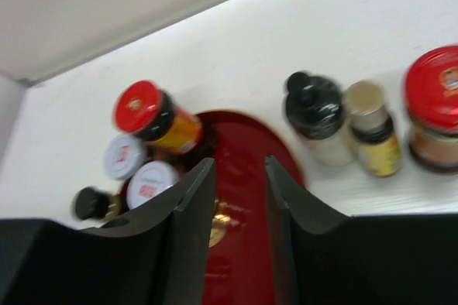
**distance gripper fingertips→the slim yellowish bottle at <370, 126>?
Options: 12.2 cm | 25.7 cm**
12.2 cm

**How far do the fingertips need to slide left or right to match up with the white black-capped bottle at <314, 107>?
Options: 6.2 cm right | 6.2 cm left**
6.2 cm right

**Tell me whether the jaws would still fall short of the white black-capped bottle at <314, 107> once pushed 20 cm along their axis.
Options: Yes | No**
No

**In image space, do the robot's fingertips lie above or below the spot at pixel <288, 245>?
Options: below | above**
above

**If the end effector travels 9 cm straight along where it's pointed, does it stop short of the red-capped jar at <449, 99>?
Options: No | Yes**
No

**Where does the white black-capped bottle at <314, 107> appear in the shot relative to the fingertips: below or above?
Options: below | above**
above

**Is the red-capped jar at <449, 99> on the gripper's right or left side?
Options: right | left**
right

